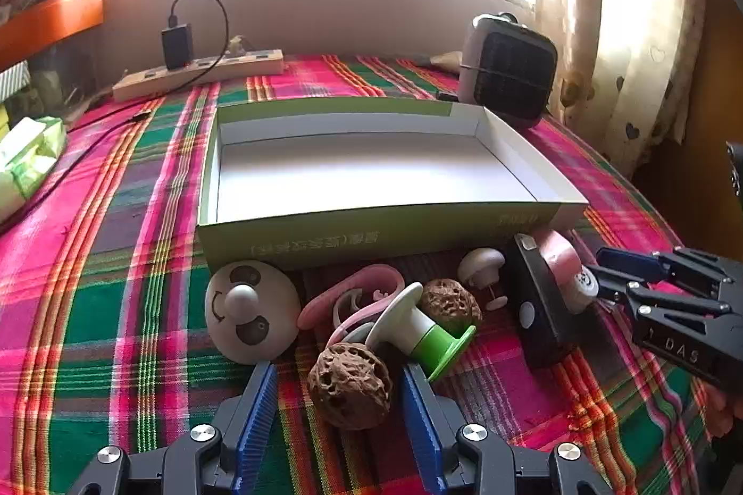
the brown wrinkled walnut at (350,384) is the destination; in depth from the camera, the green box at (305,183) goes closer
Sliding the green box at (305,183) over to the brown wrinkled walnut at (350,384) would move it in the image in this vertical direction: down.
